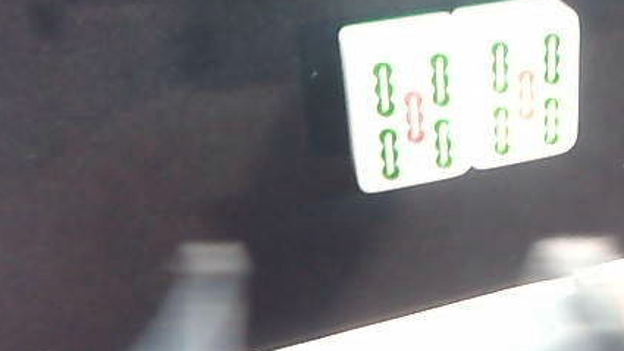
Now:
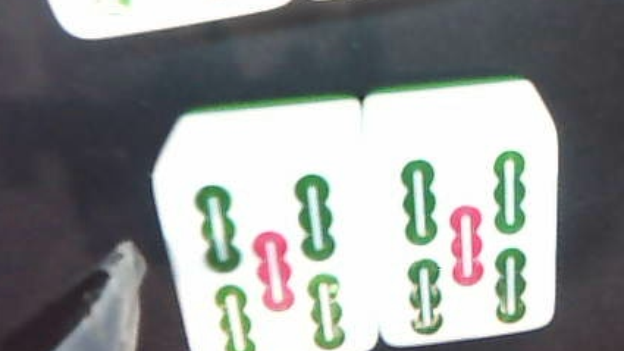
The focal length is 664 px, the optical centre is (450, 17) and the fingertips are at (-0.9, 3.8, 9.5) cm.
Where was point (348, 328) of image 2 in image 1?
[454, 154]
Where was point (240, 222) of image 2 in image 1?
[396, 85]
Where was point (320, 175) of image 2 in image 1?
[443, 53]
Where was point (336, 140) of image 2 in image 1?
[452, 31]
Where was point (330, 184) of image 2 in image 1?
[448, 59]
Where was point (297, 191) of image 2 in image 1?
[430, 63]
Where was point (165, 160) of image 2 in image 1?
[347, 47]
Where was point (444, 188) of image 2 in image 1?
[514, 58]
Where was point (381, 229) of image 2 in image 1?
[477, 85]
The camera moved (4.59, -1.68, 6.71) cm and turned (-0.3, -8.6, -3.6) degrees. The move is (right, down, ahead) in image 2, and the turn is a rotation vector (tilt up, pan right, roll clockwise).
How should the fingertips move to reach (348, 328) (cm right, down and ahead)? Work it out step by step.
Same point in image 1: (454, 154)
Lens distortion: small
Without the rotation = (454, 154) rotated by (0.3, 8.6, 3.6) degrees = (546, 155)
Parallax in x = 546 - 348 = 198 px
Pixels from centre = 546 - 450 = 96 px
Depth = (focal length * move right - pixels from centre * move ahead) / parallax = (664 * 4.59 - 96 * 6.71) / 198 = (3047.76 - 644.16) / 198 = 2403.6 / 198 = 12.1 cm
Right of the camera = (x - centre x) * depth / focal length = (348 - 450) * 12.1 / 664 = -1.9 cm
Down from the camera = (y - centre y) * depth / focal length = (328 - 17) * 12.1 / 664 = 5.7 cm
Offset = (right, down, depth) - fingertips = (-1.9, 5.7, 12.1) - (-0.9, 3.8, 9.5) = (-1.0, 1.9, 2.6) cm
If I closed now, would that point be between the fingertips? no
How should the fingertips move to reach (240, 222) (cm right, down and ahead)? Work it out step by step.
Same point in image 1: (396, 85)
Lens distortion: small
Without the rotation = (396, 85) rotated by (0.3, 8.6, 3.6) degrees = (492, 81)
Parallax in x = 492 - 240 = 252 px
Pixels from centre = 492 - 450 = 42 px
Depth = (focal length * move right - pixels from centre * move ahead) / parallax = (664 * 4.59 - 42 * 6.71) / 252 = (3047.76 - 281.82) / 252 = 2765.94 / 252 = 11.0 cm
Right of the camera = (x - centre x) * depth / focal length = (240 - 450) * 11.0 / 664 = -3.5 cm
Down from the camera = (y - centre y) * depth / focal length = (222 - 17) * 11.0 / 664 = 3.4 cm
Offset = (right, down, depth) - fingertips = (-3.5, 3.4, 11.0) - (-0.9, 3.8, 9.5) = (-2.6, -0.4, 1.5) cm
If I closed now, would that point be between the fingertips? no
